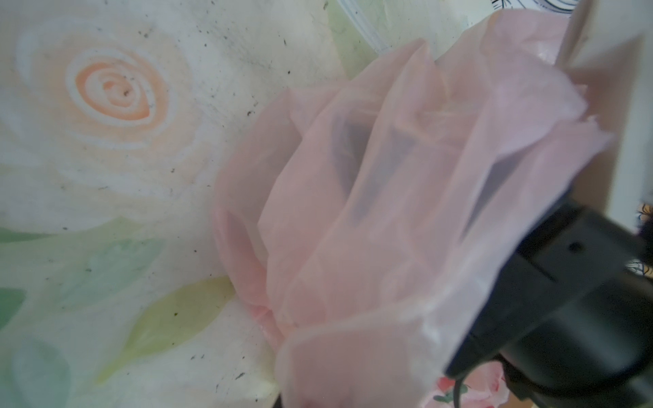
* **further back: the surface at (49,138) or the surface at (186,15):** The surface at (186,15)
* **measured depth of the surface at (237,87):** 5.4in
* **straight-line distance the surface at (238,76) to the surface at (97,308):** 5.0in
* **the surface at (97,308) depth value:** 3.9in
